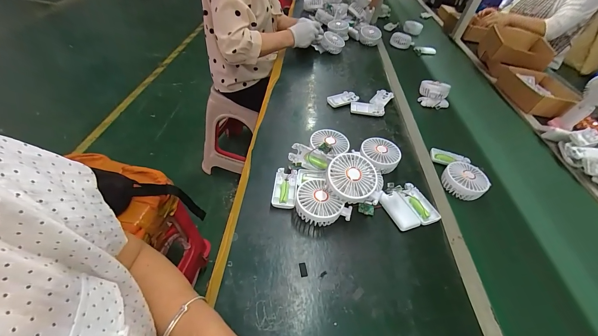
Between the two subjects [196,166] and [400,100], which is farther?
[196,166]

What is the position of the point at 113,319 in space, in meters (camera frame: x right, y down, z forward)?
(-0.163, 0.133, 0.228)

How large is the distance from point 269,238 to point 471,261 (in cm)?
35.7

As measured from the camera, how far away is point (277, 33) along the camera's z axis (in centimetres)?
88.2

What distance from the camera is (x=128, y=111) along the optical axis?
1659mm

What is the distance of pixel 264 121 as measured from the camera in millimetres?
686

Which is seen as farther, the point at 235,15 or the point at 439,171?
the point at 235,15

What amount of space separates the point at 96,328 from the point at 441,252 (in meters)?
0.490

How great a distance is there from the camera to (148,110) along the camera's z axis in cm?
163.1

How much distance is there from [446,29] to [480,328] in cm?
156.0

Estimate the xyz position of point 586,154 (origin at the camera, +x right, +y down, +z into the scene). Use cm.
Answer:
(74.4, -3.5, 67.2)

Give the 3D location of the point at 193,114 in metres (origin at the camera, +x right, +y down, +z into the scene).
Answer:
(-0.629, -0.323, 1.552)

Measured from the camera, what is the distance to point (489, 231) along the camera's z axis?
0.566 metres

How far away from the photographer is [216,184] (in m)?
1.390

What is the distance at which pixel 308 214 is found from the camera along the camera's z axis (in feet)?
1.476

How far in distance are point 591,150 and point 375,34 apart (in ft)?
2.592

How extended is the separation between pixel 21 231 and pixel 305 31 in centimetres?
95.8

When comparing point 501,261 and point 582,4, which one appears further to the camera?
point 582,4

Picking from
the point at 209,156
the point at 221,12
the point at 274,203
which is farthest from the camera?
the point at 209,156

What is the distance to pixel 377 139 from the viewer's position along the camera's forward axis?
60.9 cm

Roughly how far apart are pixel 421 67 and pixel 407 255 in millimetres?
945

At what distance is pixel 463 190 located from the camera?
550 mm

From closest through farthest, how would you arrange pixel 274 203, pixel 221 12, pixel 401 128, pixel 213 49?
pixel 274 203 < pixel 401 128 < pixel 221 12 < pixel 213 49
